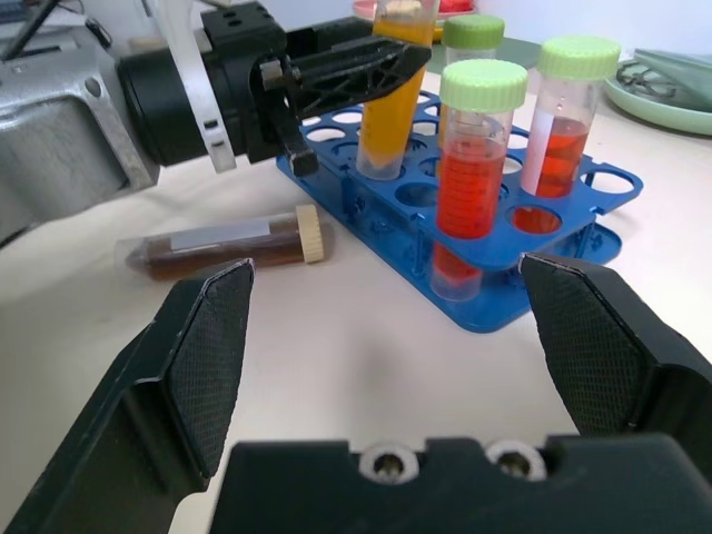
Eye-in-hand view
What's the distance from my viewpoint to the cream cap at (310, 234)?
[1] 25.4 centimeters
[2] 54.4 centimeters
[1] 25.4 centimeters
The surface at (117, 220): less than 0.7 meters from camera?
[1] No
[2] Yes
[2] Yes
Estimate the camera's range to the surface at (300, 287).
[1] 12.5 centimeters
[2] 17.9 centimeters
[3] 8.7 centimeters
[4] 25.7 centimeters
[4] 25.7 centimeters
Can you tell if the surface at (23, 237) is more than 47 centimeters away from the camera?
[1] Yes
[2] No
[2] No
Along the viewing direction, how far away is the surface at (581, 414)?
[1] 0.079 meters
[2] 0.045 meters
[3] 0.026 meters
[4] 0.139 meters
[1] 0.079 meters
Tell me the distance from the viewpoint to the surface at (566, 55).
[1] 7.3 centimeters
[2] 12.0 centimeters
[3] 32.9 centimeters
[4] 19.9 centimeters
[4] 19.9 centimeters
